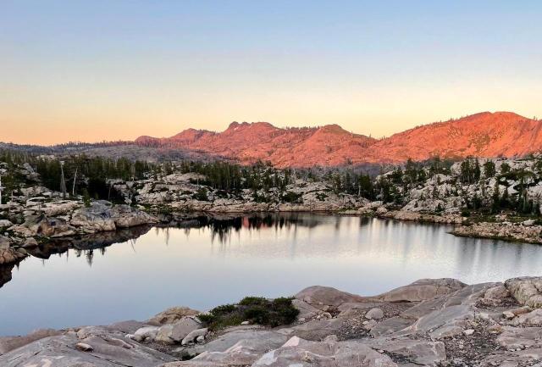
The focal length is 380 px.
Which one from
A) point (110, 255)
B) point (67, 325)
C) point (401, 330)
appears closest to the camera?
point (401, 330)

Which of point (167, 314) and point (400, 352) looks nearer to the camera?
point (400, 352)

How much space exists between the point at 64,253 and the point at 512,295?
259 feet

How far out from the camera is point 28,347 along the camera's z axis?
1650 centimetres

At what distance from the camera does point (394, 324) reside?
22641 millimetres

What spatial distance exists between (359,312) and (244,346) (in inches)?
422

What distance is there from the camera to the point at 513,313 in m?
18.8

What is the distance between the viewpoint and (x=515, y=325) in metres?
17.5

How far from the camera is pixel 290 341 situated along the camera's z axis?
1577cm

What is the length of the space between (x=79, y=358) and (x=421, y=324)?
16.2 meters

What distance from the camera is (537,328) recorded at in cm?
1633

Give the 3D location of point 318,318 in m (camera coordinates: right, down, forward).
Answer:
(3.36, 9.46, 26.70)

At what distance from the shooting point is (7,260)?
220 feet

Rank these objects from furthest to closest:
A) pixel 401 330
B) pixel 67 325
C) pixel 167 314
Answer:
pixel 67 325 → pixel 167 314 → pixel 401 330

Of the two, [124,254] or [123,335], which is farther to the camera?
[124,254]

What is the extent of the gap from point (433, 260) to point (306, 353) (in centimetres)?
6842

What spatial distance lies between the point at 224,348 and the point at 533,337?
1390 centimetres

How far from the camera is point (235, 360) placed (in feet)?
50.3

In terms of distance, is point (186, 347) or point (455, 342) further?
point (186, 347)

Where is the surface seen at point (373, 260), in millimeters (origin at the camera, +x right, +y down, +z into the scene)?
(20415, 15290, 75375)

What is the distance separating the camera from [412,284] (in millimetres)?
31109

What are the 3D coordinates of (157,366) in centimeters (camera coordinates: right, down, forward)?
(-468, 752, 1561)

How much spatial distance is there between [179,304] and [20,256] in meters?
41.0
